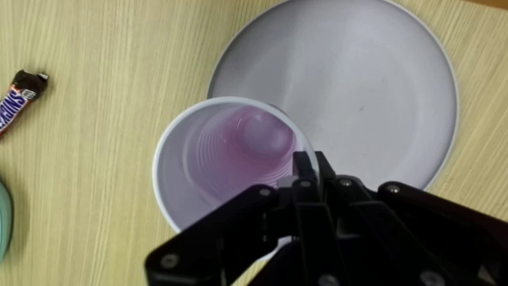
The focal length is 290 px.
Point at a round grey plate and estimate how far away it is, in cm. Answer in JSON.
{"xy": [357, 91], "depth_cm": 31.2}
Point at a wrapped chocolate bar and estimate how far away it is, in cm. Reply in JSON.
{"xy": [18, 99], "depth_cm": 35.4}
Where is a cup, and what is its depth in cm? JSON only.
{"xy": [222, 159], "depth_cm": 22.9}
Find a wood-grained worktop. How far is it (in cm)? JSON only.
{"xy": [119, 119], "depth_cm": 35.9}
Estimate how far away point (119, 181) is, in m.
0.384
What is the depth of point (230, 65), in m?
0.320
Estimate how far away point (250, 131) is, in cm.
25.7
